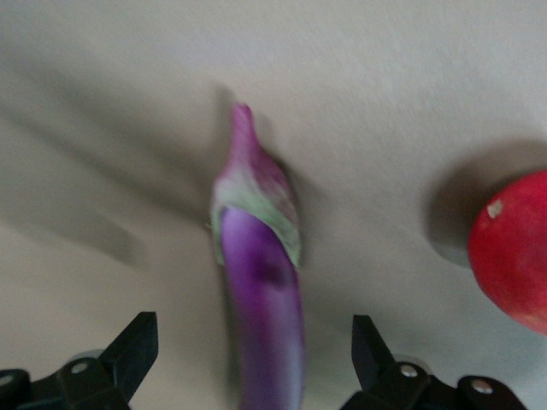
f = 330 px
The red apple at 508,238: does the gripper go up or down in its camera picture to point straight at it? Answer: up
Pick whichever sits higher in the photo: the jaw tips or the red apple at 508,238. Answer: the red apple at 508,238
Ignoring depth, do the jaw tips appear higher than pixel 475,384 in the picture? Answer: yes
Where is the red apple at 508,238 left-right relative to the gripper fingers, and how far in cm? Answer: right by 11.0 cm
